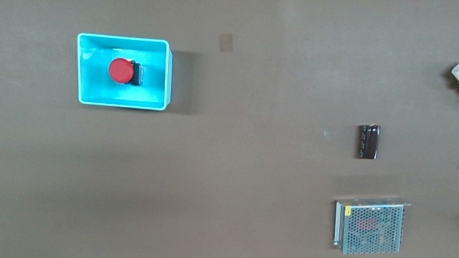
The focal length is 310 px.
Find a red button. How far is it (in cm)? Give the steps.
Pixel: (121, 67)
Edge pixels: (109, 70), (133, 70)
Apparent span = 133 - 109 = 24 px
Physical span ≈ 3.8 cm
Distance = focal length × physical span / apparent span = 310 × 3.8 / 24 = 49.1 cm
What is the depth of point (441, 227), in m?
0.616
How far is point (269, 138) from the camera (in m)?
0.579
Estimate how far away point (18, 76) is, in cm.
55.8
